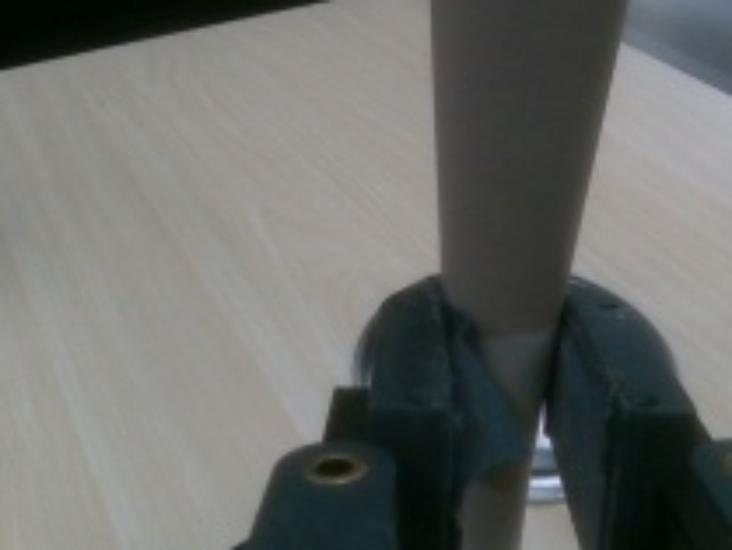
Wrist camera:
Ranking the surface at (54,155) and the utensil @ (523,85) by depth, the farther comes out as the surface at (54,155).
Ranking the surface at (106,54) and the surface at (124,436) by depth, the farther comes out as the surface at (106,54).
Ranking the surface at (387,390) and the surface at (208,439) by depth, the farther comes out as the surface at (208,439).
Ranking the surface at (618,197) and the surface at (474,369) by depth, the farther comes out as the surface at (618,197).
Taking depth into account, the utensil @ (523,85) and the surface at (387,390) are 33 millimeters apart.
